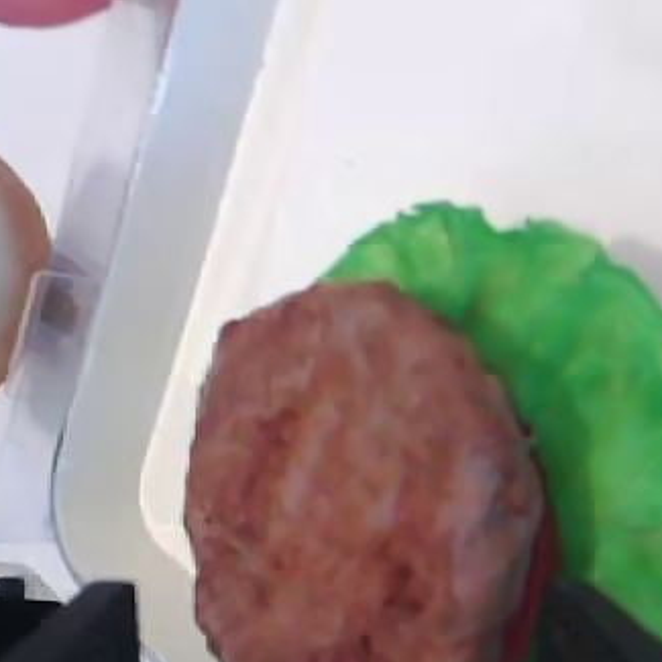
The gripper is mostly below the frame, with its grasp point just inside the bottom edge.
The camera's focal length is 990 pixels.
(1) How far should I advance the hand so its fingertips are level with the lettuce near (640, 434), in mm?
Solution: 51 mm
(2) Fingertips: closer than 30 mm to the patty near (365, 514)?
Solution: No
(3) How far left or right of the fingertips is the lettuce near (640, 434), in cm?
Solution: Right 5.1 cm
